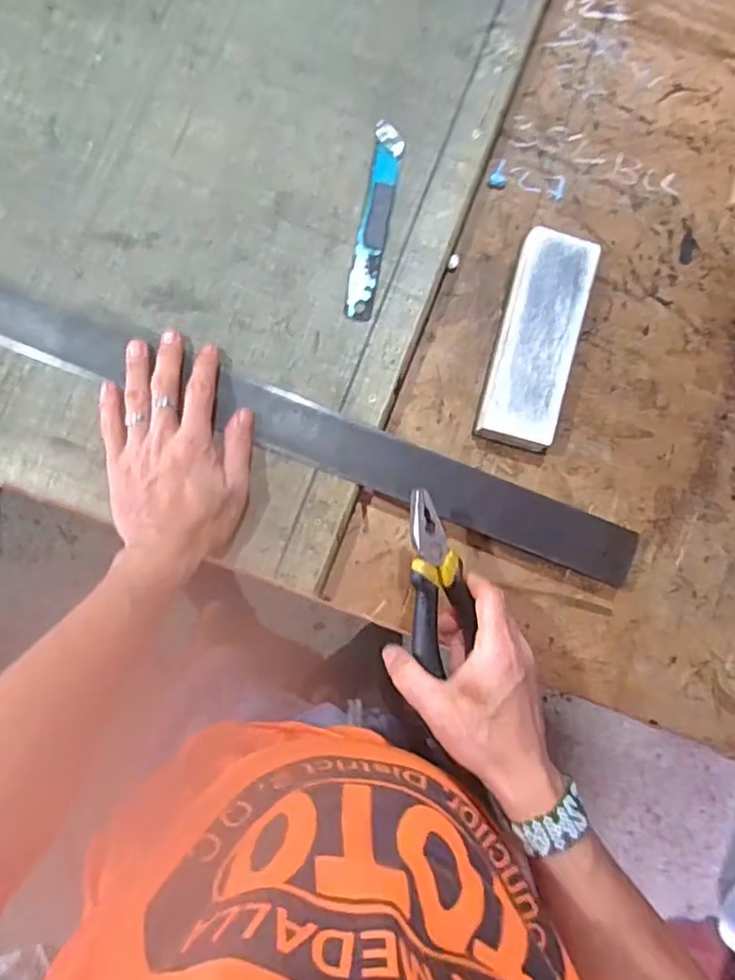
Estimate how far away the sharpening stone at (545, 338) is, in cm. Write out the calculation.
Opposite edges: (566, 234), (512, 445)
True size ~ 18.6 cm
Size in the image = sqrt((566 - 512)**2 + (445 - 234)**2) = 218 px
Focal length ~ 590 px
Distance = focal length * true size / size in the image = 590 * 18.6 / 218 = 50.3 cm
